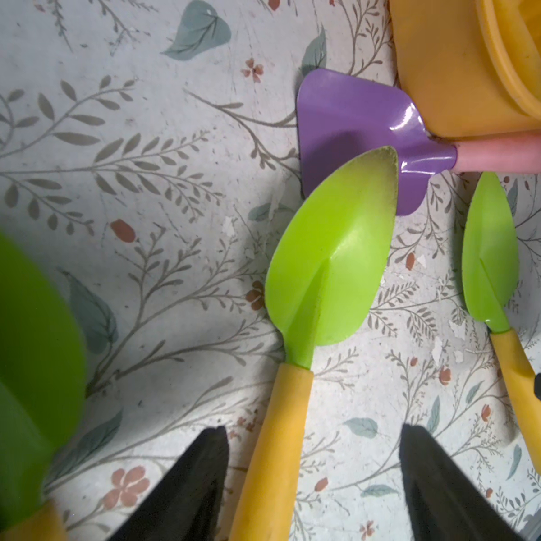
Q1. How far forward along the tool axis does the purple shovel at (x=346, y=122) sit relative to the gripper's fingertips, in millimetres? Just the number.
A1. 121

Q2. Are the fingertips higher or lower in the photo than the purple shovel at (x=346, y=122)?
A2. lower

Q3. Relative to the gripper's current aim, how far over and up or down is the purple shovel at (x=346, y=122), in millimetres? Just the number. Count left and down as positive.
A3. -21, -81

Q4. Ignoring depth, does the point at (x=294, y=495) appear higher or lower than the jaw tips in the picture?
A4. lower

